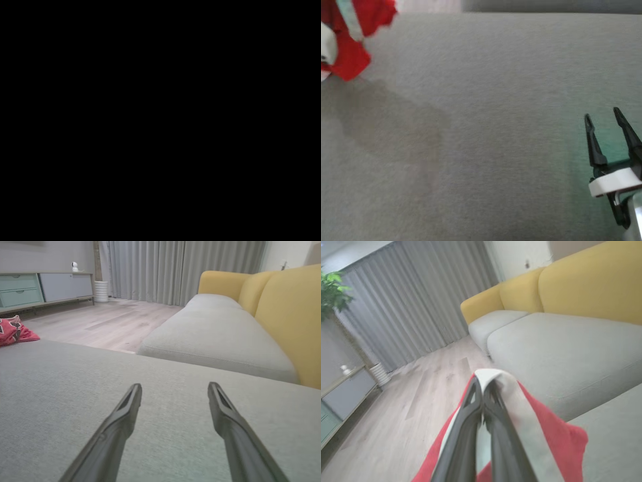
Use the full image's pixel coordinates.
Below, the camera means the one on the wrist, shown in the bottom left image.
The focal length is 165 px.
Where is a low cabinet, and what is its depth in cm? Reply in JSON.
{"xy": [32, 288], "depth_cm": 180.4}
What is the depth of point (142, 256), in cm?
330.6
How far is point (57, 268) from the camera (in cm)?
238.2
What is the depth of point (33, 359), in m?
0.335
